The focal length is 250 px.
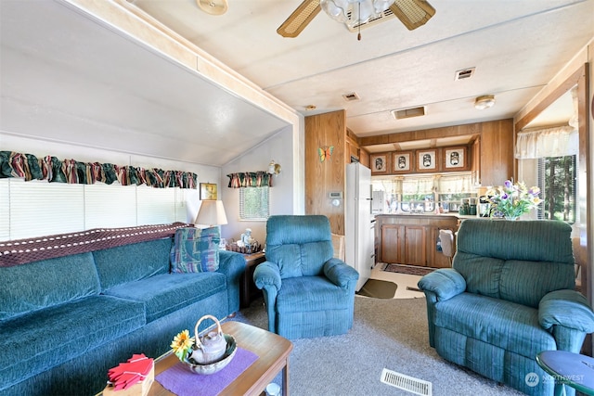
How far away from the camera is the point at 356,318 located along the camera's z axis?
8.23 feet

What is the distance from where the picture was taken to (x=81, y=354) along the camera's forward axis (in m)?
1.44

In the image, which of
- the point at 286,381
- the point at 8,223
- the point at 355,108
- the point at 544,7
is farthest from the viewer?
the point at 355,108

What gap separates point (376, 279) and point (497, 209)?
203 centimetres

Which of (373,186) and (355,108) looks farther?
(373,186)

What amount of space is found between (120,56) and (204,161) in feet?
6.96

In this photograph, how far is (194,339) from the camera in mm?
1172

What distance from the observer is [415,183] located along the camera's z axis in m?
5.40

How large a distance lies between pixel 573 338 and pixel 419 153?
13.6 ft

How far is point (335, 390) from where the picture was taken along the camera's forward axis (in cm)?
155

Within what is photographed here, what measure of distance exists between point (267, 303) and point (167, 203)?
87.8 inches

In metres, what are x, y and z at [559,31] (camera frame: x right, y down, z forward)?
(2.00, -1.28, 1.87)

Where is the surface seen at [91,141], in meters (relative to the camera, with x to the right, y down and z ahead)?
(-2.13, -0.59, 2.54)

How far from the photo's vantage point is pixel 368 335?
2195mm

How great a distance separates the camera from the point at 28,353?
123cm

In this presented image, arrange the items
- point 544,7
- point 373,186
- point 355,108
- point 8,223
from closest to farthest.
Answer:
point 544,7
point 8,223
point 355,108
point 373,186

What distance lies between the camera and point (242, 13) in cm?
170

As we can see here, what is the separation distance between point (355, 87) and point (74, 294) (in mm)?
3204

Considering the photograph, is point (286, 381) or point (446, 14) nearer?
point (286, 381)

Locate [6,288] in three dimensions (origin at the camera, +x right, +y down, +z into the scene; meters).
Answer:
(-1.80, 0.57, 1.52)

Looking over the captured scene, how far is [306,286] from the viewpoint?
2232 millimetres

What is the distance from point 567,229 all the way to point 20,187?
4.48 meters

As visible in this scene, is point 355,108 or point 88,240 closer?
point 88,240
